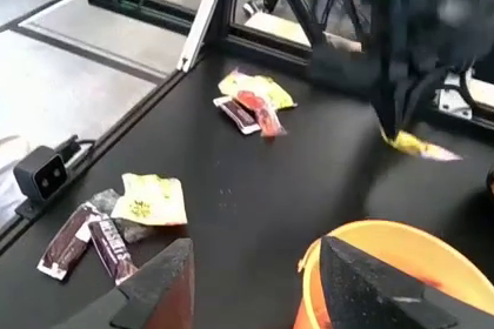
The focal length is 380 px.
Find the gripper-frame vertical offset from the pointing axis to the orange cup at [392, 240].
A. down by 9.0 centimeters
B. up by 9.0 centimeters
A
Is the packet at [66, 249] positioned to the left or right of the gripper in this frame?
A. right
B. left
B
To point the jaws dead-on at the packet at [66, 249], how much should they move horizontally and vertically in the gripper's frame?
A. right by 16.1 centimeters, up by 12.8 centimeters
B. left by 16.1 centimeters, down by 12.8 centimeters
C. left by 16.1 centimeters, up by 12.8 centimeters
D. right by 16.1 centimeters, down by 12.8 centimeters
B
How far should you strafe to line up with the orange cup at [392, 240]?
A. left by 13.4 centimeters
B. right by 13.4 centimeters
B
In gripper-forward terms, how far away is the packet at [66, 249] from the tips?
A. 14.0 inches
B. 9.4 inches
B
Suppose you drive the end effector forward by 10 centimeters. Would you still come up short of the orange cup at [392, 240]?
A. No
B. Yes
B
